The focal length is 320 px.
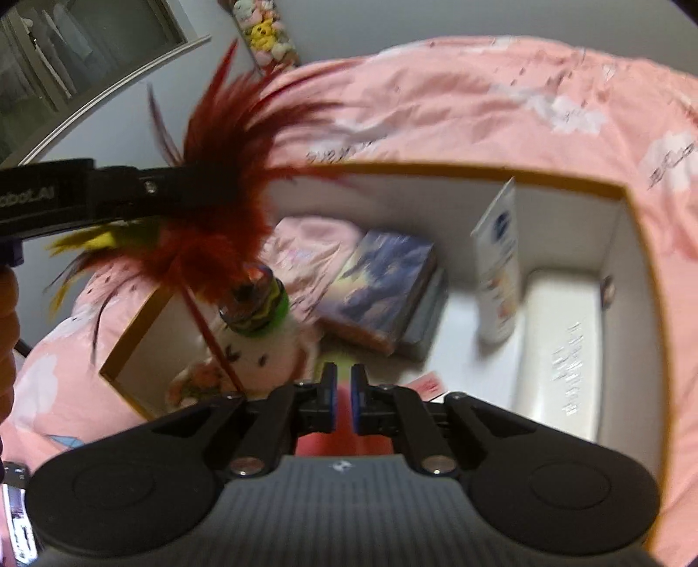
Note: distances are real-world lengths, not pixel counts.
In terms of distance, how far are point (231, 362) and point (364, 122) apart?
421 millimetres

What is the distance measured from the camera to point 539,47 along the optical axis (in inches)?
19.90

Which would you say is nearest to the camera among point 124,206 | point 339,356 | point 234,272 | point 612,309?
point 124,206

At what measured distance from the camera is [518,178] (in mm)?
173

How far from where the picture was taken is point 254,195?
13.6 centimetres

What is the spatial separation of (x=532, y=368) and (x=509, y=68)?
0.61 metres

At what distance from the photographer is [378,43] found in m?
1.54

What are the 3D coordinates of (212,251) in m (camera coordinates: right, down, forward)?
(-0.051, -0.016, 0.121)

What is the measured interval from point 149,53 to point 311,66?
111.8 centimetres

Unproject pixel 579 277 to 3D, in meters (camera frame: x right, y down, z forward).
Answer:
(0.178, -0.012, 0.199)

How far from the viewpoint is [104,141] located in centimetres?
104.6

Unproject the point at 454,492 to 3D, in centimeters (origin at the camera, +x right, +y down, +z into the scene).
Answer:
(2.0, 3.5, 4.7)

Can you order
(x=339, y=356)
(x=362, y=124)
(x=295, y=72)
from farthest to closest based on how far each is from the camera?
(x=295, y=72), (x=362, y=124), (x=339, y=356)

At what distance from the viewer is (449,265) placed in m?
0.26

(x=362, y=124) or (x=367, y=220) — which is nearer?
(x=367, y=220)

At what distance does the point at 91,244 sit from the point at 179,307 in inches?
5.29

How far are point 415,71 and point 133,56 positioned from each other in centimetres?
165.0

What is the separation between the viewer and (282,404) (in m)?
0.09

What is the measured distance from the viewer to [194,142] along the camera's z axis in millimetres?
116

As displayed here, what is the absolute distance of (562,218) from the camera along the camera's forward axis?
0.18m

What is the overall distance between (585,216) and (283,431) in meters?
0.21

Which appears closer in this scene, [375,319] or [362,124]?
[375,319]
